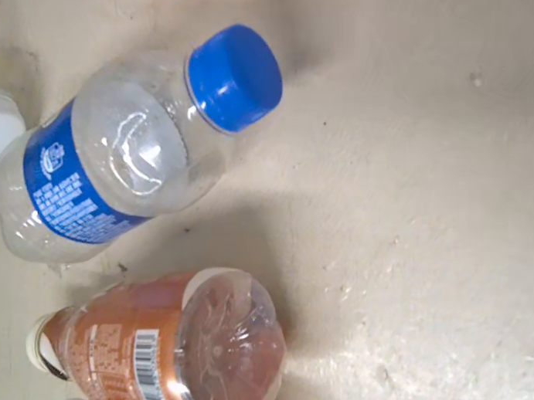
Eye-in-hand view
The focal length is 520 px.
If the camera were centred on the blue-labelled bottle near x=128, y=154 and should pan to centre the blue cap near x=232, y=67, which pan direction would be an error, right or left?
Left.
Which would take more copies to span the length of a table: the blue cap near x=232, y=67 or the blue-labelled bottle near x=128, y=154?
The blue cap.
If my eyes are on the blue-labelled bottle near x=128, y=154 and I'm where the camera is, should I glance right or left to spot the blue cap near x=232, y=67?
Right.
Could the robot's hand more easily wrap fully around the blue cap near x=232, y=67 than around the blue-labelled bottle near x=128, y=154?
Yes.
